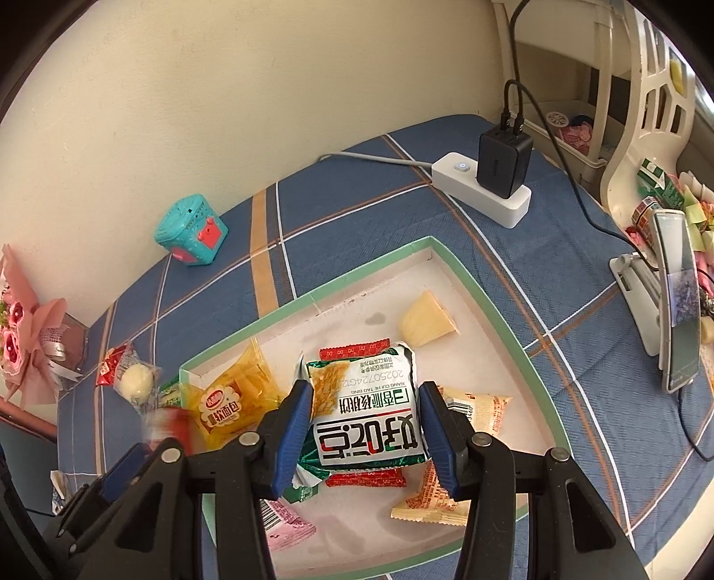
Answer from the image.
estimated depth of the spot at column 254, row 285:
29.9 cm
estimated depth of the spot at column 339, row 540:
16.3 cm
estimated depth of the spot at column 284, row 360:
24.8 cm
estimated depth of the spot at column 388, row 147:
36.9 cm
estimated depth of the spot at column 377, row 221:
29.5 cm
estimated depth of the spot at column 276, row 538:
14.9 cm
